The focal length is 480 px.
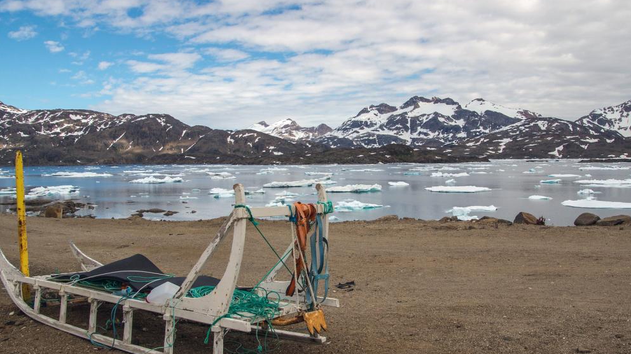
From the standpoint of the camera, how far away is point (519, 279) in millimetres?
8266

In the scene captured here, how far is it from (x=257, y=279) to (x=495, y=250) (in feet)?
19.5

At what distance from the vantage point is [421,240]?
13.7 metres

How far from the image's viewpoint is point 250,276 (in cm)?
911

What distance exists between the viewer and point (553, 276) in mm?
8399

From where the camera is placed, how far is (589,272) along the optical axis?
856cm

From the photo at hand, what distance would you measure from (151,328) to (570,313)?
5073 millimetres

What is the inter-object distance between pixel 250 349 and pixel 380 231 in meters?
11.4

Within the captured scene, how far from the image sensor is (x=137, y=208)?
105ft

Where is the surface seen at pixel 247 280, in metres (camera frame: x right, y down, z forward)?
(-1.25, 1.90, 8.72)

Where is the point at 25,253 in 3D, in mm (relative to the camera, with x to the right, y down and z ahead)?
(-4007, 1054, 6544)

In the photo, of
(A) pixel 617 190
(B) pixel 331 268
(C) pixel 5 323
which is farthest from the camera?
(A) pixel 617 190

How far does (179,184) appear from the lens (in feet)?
199

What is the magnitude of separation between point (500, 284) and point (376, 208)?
73.3 ft

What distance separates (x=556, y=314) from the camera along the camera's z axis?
19.1 ft

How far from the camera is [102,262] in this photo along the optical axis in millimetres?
10394

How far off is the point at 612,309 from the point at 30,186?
66596mm

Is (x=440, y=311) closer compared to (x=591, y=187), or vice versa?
(x=440, y=311)

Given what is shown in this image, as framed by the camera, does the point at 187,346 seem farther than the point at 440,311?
No

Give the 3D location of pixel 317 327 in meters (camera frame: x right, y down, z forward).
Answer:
(0.02, 1.48, 4.69)

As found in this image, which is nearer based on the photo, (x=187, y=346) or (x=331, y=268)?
(x=187, y=346)

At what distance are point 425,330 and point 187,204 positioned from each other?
31022 millimetres

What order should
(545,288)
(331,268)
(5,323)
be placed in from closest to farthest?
(5,323), (545,288), (331,268)
